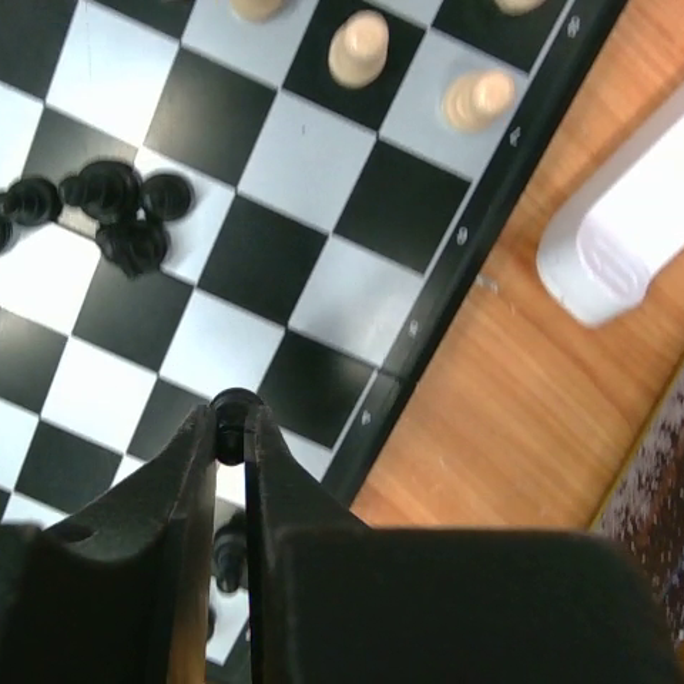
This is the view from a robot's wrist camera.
To fit around the black pawn located at column 101, row 188, the fingers should spread 2.5 cm.
The camera sees the black pawn located at column 101, row 188 at a depth of 18.2 cm.
